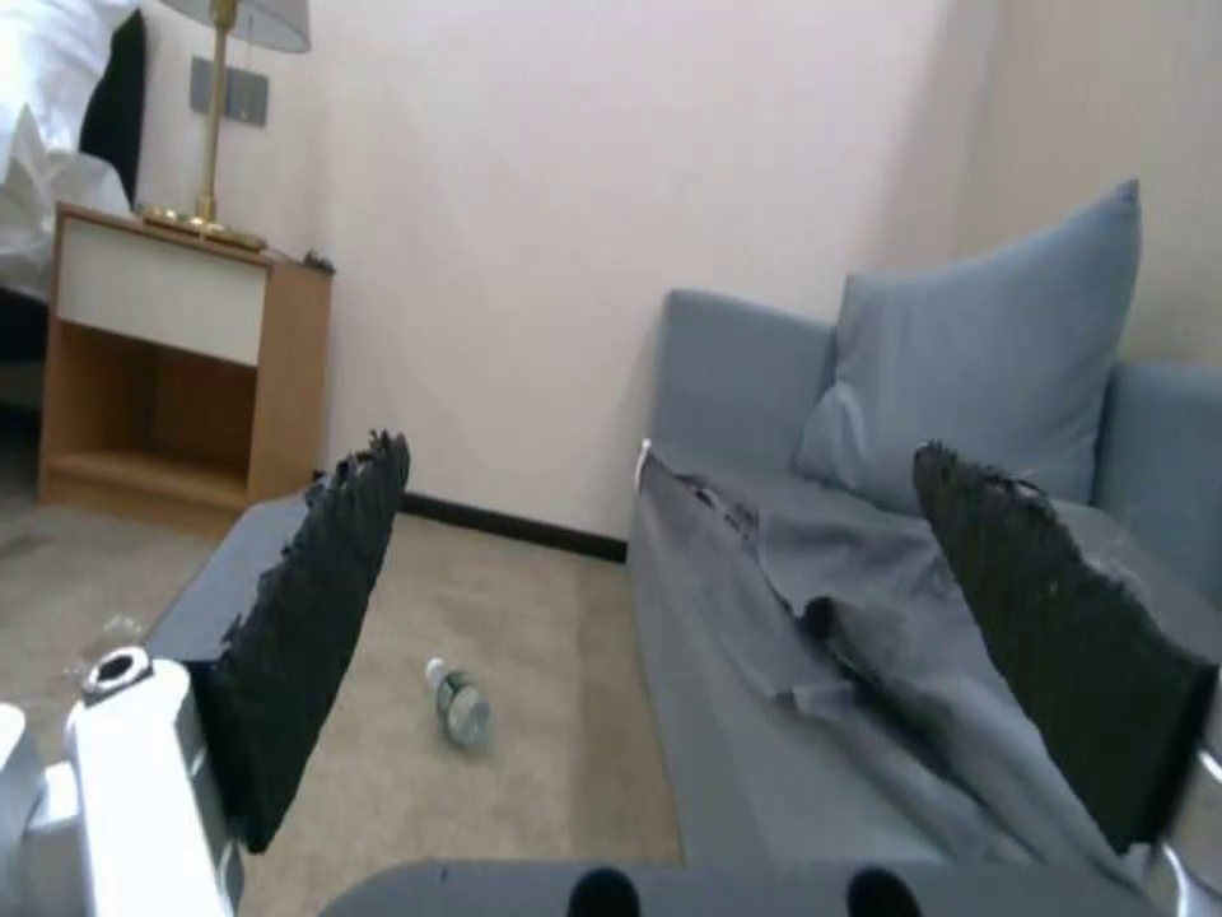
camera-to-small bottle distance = 84 centimeters
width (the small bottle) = 8 centimeters
